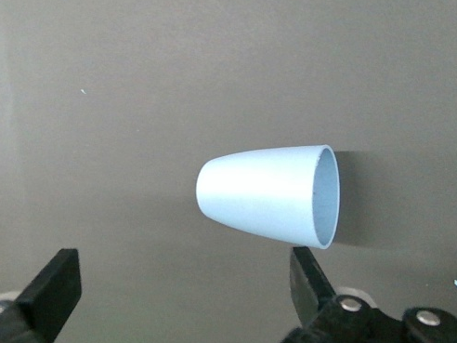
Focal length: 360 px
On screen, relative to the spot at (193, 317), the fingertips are higher.
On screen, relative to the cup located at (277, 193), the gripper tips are lower.
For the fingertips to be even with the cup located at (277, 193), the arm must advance 9.5cm.
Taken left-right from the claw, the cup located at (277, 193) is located 5.9cm to the right.
